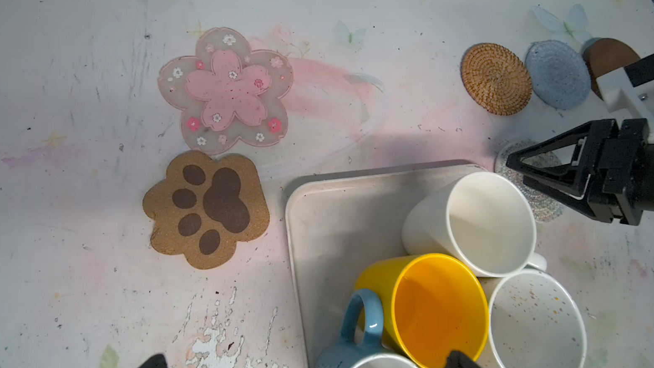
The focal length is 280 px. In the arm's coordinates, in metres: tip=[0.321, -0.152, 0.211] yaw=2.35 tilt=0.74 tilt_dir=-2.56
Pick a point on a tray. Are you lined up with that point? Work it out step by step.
Tray: at (326, 232)
Spot straight below the gripper: (267, 307)
Offset right in the image ≈ 0.063 m
Offset up in the image ≈ 0.071 m
Image right, in the arm's axes = (cos(yaw), sin(yaw)) = (cos(2.35), sin(2.35)) = (-0.703, 0.711)
Image up, in the arm's axes = (-sin(yaw), cos(yaw)) = (-0.711, -0.703)
Move = offset right · image right + offset up · image up = 0.063 · (-0.703, 0.711) + 0.071 · (-0.711, -0.703) = (-0.095, -0.005) m
Goal = tip + move = (0.321, -0.152) + (-0.095, -0.005) = (0.226, -0.157) m
Distance to move = √((-0.095)² + (-0.005)²) = 0.095 m
Lined up (within 0.02 m)? 0.095 ≥ 0.02, so no
